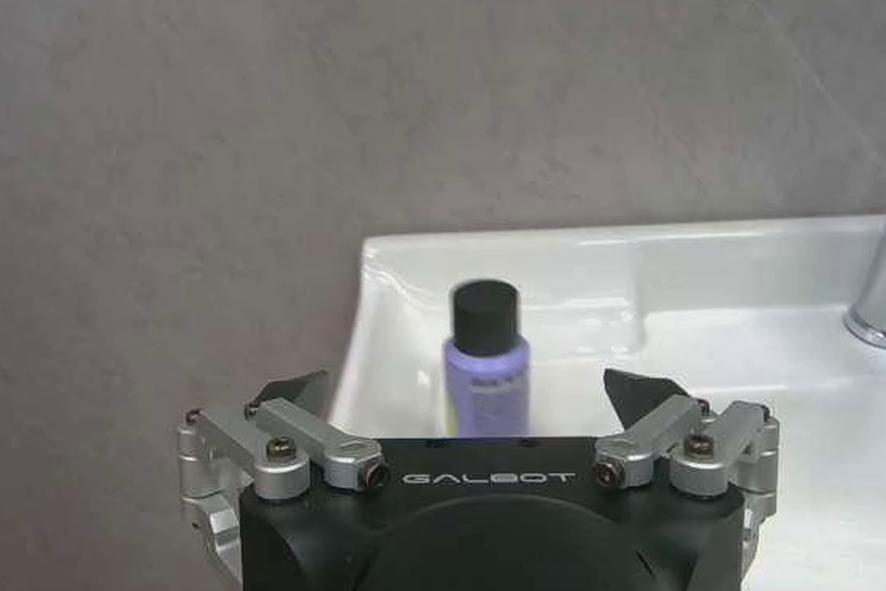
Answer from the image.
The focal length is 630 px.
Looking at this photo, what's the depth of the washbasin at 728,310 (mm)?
486 mm.
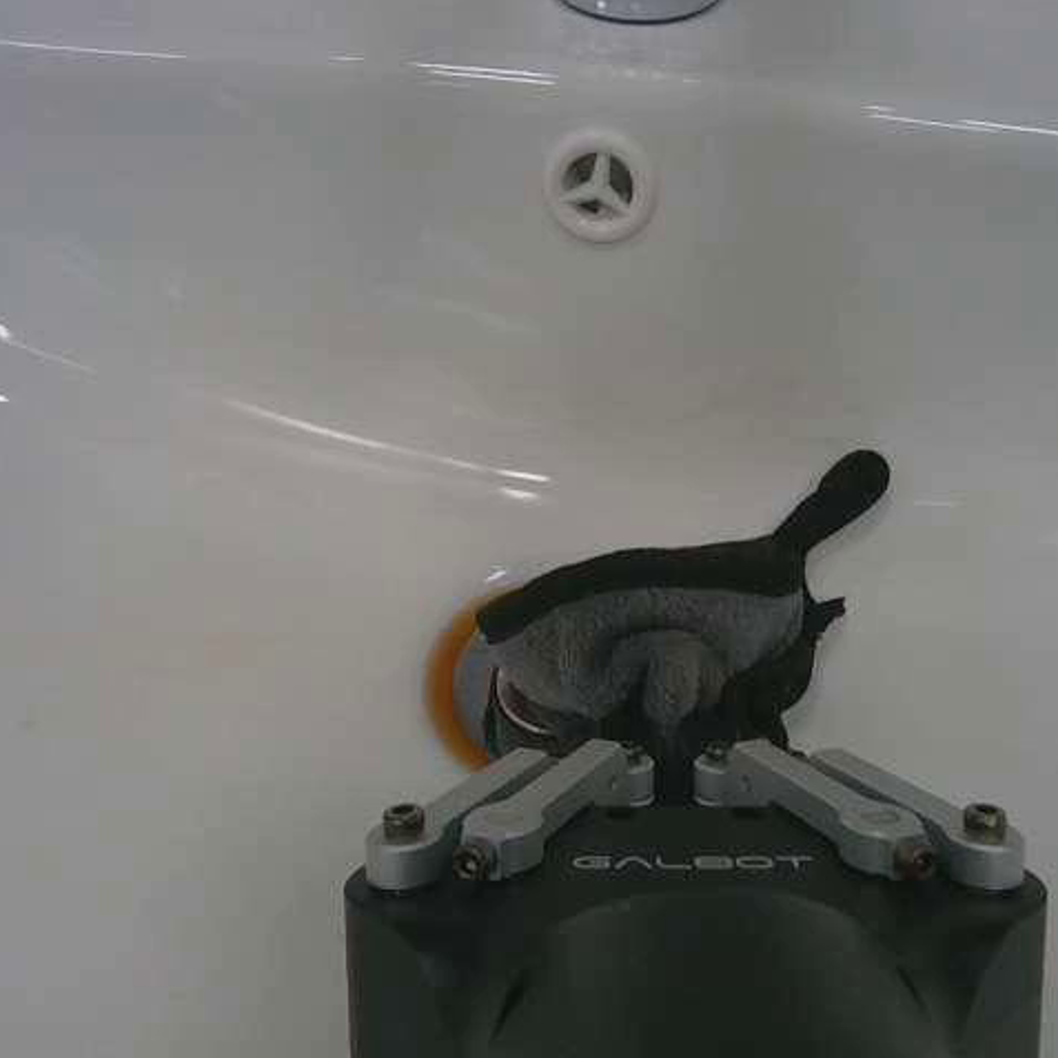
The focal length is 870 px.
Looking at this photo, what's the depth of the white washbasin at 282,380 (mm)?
266 mm.
